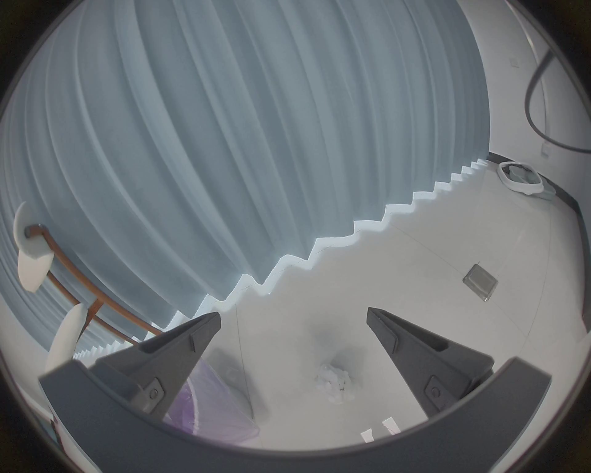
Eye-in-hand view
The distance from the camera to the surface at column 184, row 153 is 13 inches.
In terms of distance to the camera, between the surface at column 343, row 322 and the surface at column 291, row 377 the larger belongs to the surface at column 343, row 322.
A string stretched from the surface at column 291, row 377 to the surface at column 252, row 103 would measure 30 inches.
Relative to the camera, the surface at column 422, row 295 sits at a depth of 16 inches.
